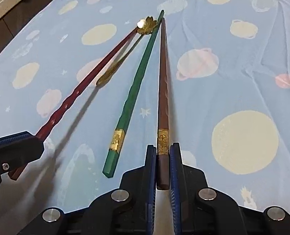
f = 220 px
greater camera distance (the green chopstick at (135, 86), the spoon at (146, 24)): spoon
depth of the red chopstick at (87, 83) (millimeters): 233
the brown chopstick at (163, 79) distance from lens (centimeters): 19.6
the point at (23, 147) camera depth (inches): 5.6
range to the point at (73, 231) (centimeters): 7.0
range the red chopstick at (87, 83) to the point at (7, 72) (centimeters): 18.3
